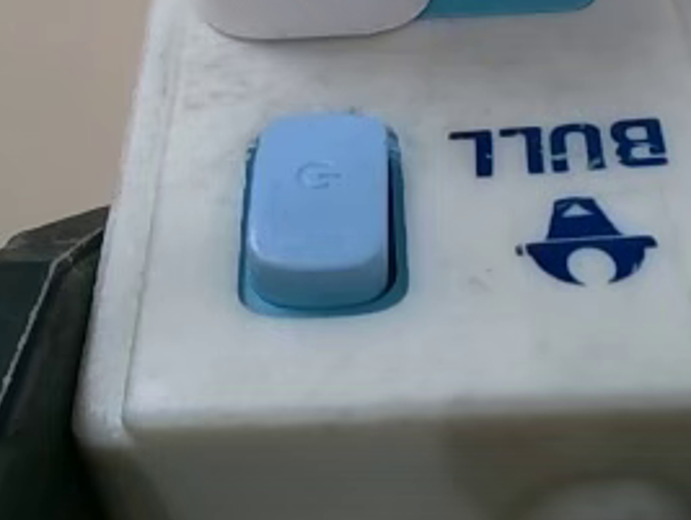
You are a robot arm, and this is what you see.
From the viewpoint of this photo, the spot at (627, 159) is 8.1 cm away.
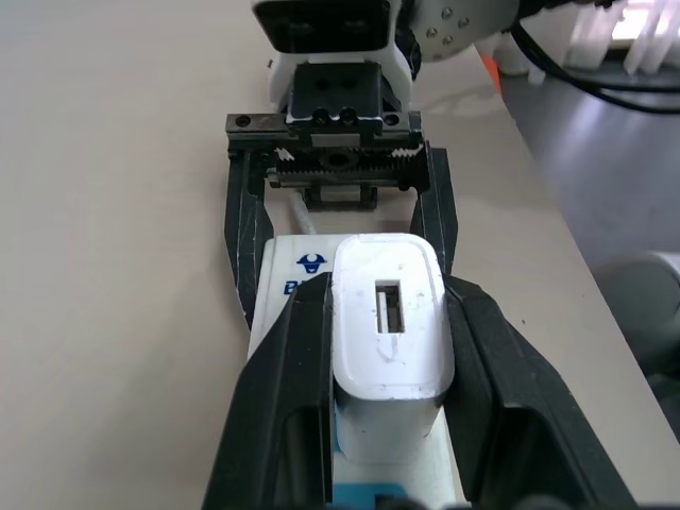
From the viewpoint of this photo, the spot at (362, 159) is 18.8 cm away.
